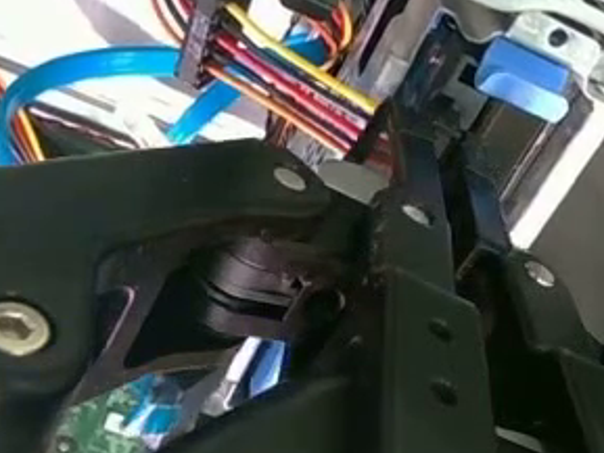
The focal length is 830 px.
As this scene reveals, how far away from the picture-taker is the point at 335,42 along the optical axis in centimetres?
21.1

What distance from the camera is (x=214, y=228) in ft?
0.325

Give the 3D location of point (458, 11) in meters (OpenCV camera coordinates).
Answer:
(0.029, -0.039, 0.149)

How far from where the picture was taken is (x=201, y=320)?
0.108 metres

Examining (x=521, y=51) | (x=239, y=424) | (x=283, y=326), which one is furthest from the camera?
(x=521, y=51)

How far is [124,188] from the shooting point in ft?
0.311

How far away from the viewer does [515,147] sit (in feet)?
0.519

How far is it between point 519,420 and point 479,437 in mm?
29

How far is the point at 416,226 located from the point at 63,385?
5.7cm

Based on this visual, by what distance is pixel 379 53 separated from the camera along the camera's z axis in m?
0.172

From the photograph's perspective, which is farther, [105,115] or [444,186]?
[105,115]

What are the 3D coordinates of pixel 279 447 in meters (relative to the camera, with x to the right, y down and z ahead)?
(-0.002, 0.020, 0.076)

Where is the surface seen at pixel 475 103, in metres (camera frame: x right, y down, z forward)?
(0.033, -0.023, 0.154)

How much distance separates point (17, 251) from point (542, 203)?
0.111m

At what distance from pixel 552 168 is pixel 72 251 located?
0.105 meters

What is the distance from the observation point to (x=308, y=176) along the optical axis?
115 millimetres

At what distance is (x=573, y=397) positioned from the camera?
3.60 inches

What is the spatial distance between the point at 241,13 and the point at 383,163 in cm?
4.2

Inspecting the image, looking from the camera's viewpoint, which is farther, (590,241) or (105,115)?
(105,115)

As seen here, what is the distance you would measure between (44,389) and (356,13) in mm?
161

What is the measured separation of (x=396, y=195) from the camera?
11.8cm

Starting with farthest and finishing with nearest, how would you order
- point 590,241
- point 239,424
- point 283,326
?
point 590,241 > point 283,326 > point 239,424
